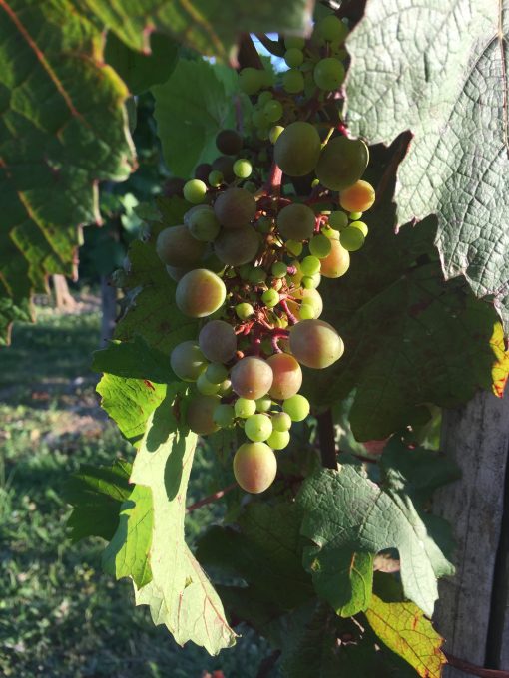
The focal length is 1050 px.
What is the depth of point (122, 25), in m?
0.254
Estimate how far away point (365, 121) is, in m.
0.310
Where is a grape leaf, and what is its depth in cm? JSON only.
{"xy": [400, 324], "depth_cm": 43.0}
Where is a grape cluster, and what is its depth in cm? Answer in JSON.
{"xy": [267, 254], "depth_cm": 35.9}
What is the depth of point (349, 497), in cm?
41.8
